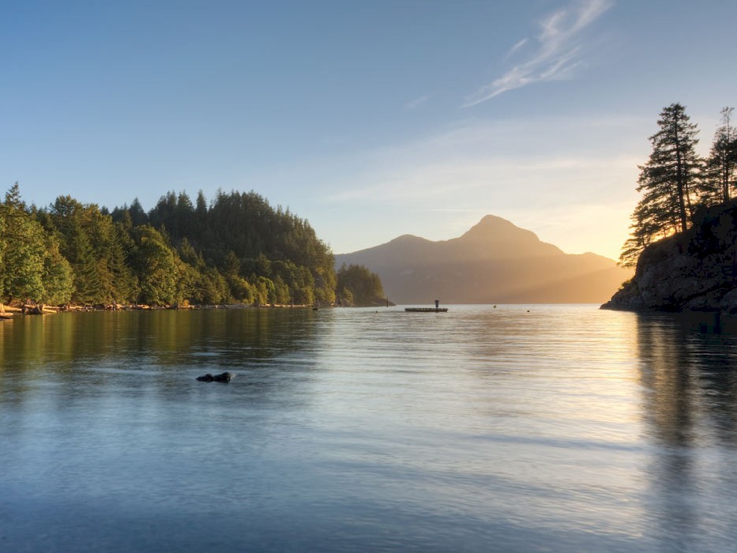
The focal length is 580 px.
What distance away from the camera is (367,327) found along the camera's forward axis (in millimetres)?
70147

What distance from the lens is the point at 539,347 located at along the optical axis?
3908 cm

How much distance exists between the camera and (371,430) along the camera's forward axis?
41.8 ft

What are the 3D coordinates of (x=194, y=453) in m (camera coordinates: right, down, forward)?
(-3.12, 3.16, 9.99)

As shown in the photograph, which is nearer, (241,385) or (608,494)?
(608,494)

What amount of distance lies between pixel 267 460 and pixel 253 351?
23.9 meters

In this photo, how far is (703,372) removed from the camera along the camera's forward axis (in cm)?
2435

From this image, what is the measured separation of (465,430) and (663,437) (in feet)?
13.2

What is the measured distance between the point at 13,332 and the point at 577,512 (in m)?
49.5

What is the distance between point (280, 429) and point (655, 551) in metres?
7.70

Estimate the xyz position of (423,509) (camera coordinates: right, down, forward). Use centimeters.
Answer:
(69, 302, 755)

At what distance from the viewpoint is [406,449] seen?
11.0m

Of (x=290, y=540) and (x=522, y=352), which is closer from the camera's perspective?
(x=290, y=540)

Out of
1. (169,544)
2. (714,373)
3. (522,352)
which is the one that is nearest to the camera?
(169,544)

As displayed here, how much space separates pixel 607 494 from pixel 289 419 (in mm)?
7175

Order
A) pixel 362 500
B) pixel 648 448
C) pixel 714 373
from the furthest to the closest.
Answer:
pixel 714 373, pixel 648 448, pixel 362 500

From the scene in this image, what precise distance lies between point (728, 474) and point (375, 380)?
42.0 feet

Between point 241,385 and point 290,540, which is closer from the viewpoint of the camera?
point 290,540

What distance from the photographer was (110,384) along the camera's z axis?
1837 centimetres

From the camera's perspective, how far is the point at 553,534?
6.84 m

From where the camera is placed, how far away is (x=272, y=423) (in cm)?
1294

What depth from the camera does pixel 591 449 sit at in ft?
38.1

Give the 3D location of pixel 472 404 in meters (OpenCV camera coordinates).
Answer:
(2.84, 3.59, 16.58)
